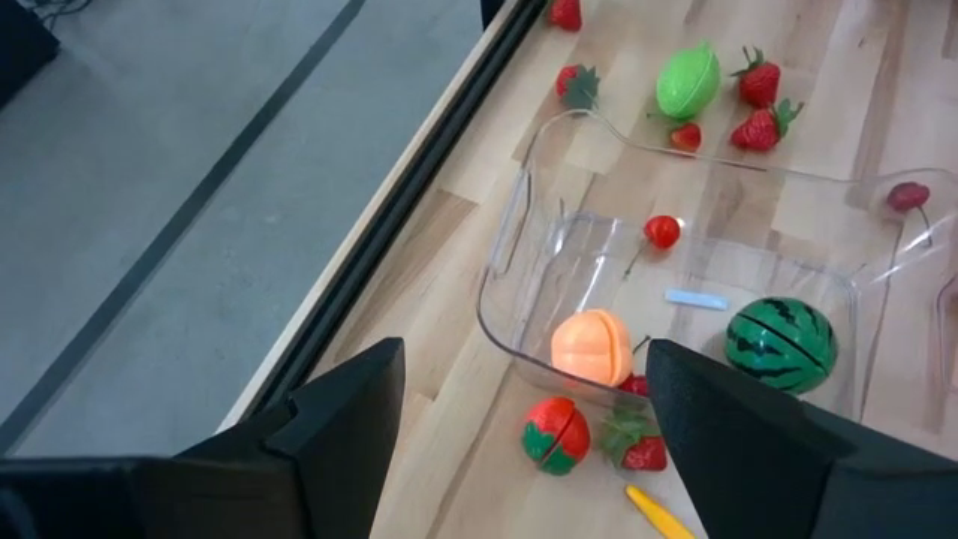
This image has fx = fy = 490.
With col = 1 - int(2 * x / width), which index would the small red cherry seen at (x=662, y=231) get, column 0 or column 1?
column 0
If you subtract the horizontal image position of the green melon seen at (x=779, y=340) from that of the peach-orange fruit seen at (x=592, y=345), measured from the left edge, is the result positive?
no
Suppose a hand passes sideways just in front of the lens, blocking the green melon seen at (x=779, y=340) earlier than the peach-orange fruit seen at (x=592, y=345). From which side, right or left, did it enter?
right
